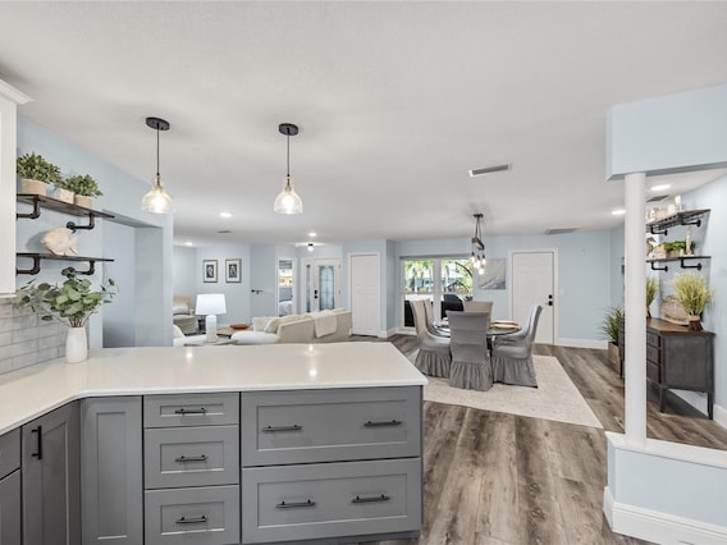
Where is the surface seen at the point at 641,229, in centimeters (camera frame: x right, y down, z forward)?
(155, -24, 194)

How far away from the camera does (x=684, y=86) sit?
1.77 meters

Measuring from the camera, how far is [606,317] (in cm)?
665

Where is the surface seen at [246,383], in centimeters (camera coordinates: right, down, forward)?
(-57, 54, 166)

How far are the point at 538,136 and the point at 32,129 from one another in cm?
321

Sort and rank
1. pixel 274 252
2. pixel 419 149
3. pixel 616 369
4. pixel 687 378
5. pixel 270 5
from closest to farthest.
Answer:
pixel 270 5
pixel 419 149
pixel 687 378
pixel 616 369
pixel 274 252

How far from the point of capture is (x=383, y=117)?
204cm

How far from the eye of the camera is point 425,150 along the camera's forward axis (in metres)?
2.57

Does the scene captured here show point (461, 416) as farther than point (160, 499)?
Yes

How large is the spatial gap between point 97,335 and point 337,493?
218 cm

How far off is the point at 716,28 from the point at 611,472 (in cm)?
220

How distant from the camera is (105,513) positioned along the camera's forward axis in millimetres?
1553

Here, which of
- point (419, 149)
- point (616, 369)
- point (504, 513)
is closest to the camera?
point (504, 513)

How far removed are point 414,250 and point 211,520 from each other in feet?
23.7

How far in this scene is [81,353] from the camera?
201 centimetres

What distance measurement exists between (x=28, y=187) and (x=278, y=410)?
5.62ft

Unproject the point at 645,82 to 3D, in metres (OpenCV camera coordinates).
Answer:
(1.39, -0.94, 1.72)

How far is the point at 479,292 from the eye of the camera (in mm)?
7573

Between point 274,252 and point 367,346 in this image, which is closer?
point 367,346

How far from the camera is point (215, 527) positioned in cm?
163

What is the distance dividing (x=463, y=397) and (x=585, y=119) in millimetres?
3112

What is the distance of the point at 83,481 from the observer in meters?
1.53

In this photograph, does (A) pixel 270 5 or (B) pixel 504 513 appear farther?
(B) pixel 504 513
